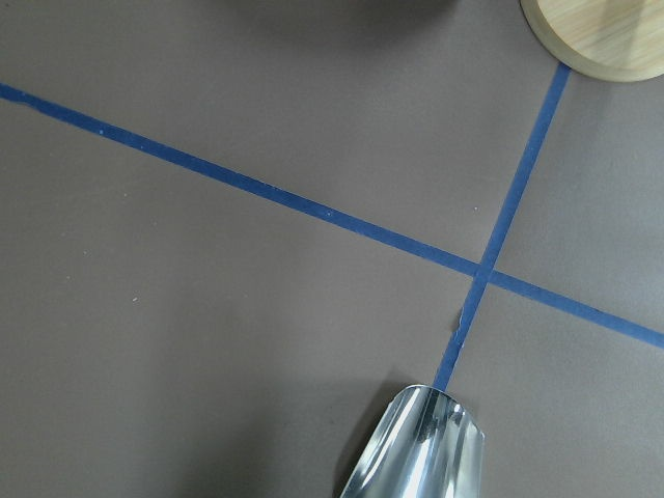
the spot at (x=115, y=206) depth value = 33.7 cm
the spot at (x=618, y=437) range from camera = 34.5 cm
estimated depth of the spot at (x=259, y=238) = 33.9 cm
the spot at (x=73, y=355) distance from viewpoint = 33.9 cm
